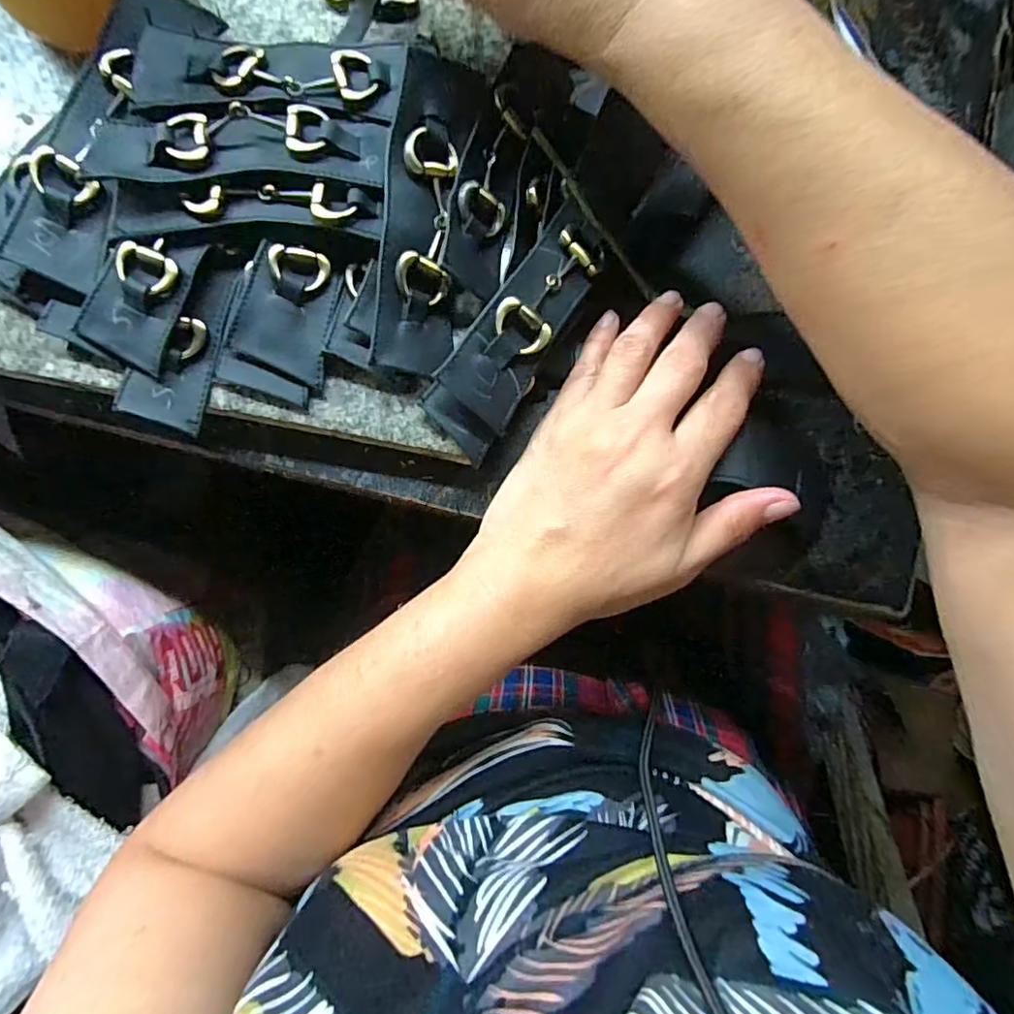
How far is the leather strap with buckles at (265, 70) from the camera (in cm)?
24.3
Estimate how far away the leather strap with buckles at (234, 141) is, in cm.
23.7
